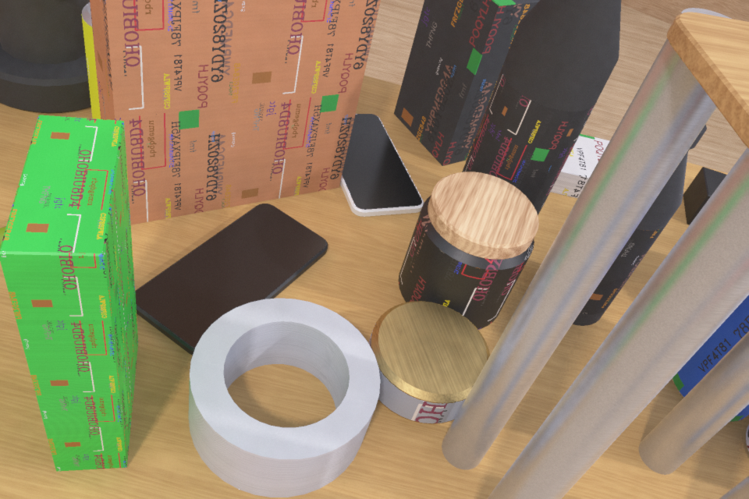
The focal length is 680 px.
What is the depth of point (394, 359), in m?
0.447
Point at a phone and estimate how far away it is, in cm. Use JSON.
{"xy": [376, 172], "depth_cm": 62.6}
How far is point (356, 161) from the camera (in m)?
0.631
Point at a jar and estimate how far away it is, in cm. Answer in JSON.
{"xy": [470, 245], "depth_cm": 45.8}
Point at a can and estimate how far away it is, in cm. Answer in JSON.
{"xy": [427, 360], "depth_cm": 45.3}
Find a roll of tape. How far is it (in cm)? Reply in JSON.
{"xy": [264, 446], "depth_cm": 37.2}
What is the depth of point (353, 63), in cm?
51.6
